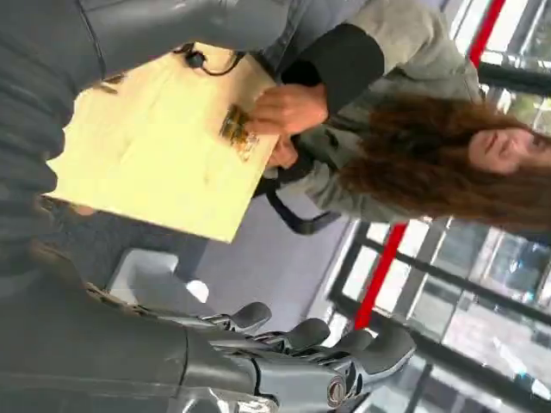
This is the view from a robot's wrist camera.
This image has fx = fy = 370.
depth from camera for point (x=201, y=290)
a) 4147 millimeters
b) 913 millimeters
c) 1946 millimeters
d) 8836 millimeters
c
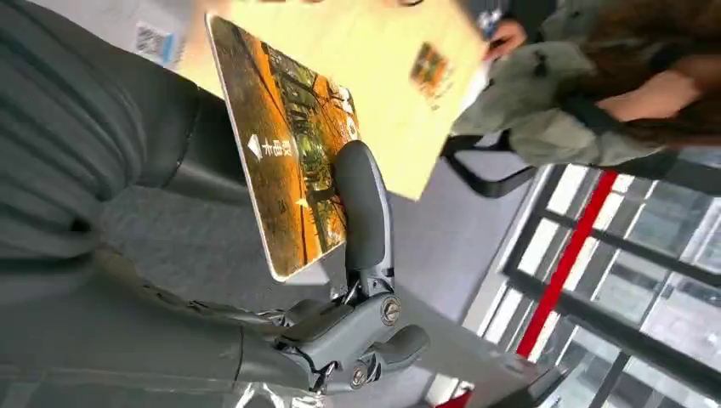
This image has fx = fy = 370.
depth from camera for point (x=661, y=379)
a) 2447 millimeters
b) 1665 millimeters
a
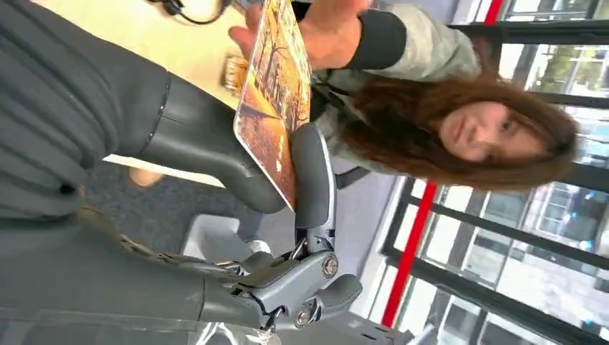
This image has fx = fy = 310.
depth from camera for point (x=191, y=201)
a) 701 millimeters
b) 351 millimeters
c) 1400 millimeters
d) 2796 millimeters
c
